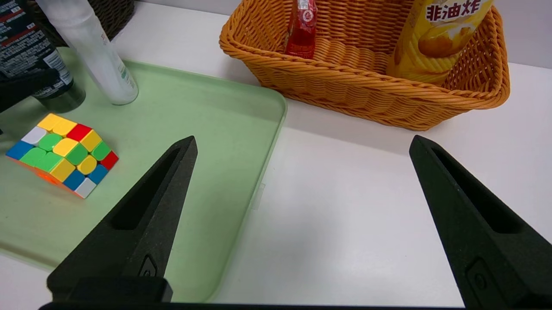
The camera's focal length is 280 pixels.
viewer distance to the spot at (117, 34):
0.463 metres
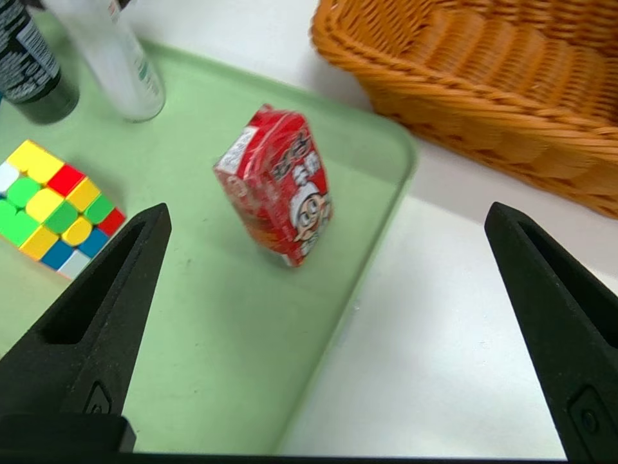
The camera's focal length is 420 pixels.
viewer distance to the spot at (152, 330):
0.257 metres
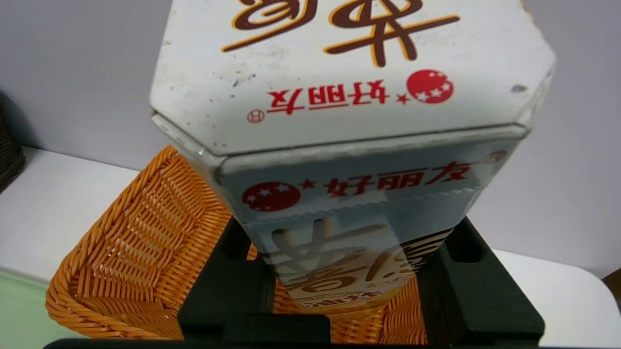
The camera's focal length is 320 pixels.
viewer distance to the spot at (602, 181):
0.262 metres
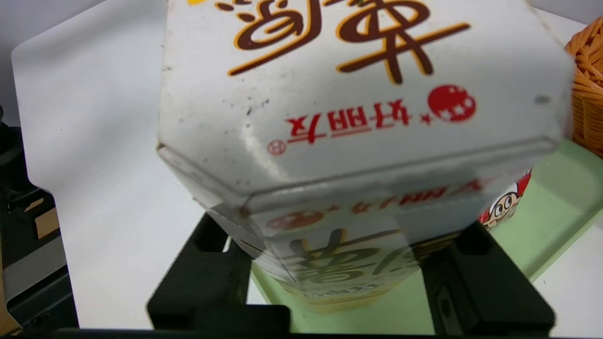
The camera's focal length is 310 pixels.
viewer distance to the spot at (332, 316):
0.221 metres
